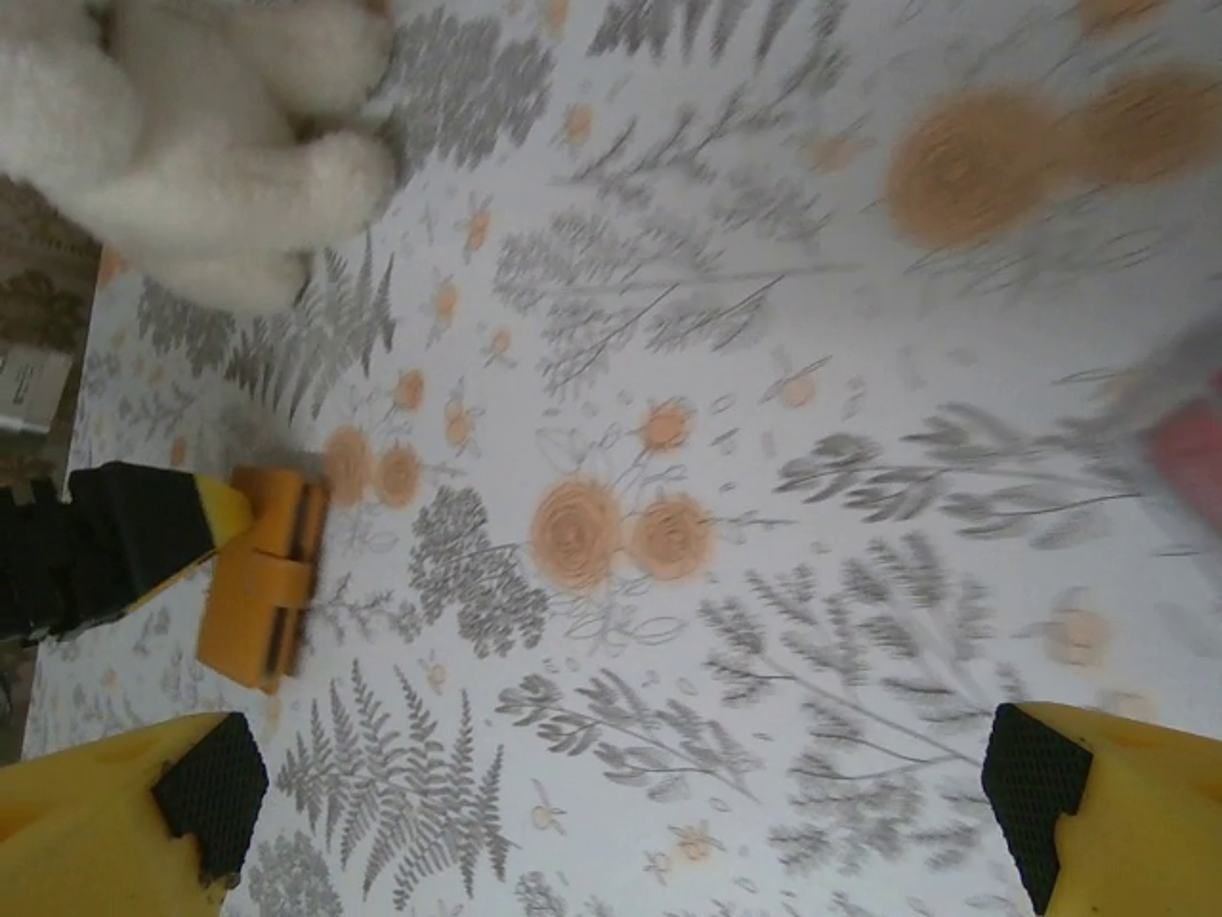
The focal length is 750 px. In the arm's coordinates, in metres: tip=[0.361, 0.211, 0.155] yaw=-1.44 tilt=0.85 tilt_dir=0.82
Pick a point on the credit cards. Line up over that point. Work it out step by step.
Credit cards: pixel (1194, 449)
Going straight down, the gripper lands at: (918, 658)
Gap right in the image ≈ 0.068 m
Gap up in the image ≈ 0.048 m
Image right, in the arm's axes = (cos(yaw), sin(yaw)) = (cos(-1.44), sin(-1.44)) = (0.130, -0.991)
Image up, in the arm's axes = (-sin(yaw), cos(yaw)) = (0.991, 0.130)
Move = gap right × image right + gap up × image up = 0.068 × (0.130, -0.991) + 0.048 × (0.991, 0.130) = (0.056, -0.061) m
Target = tip + move = (0.361, 0.211) + (0.056, -0.061) = (0.417, 0.150) m
Length of the move = √(0.056² + (-0.061)²) = 0.083 m
Already lined up (within 0.02 m)? 0.083 ≥ 0.02, so no
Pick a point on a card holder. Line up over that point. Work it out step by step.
Card holder: pixel (270, 575)
Going straight down, the gripper lands at: (918, 658)
Gap right in the image ≈ -0.283 m
Gap up in the image ≈ 0.030 m
Image right, in the arm's axes = (cos(yaw), sin(yaw)) = (cos(-1.44), sin(-1.44)) = (0.130, -0.991)
Image up, in the arm's axes = (-sin(yaw), cos(yaw)) = (0.991, 0.130)
Move = gap right × image right + gap up × image up = -0.283 × (0.130, -0.991) + 0.030 × (0.991, 0.130) = (-0.007, 0.284) m
Target = tip + move = (0.361, 0.211) + (-0.007, 0.284) = (0.354, 0.495) m
Length of the move = √((-0.007)² + 0.284²) = 0.284 m
Already lined up (within 0.02 m)? 0.284 ≥ 0.02, so no
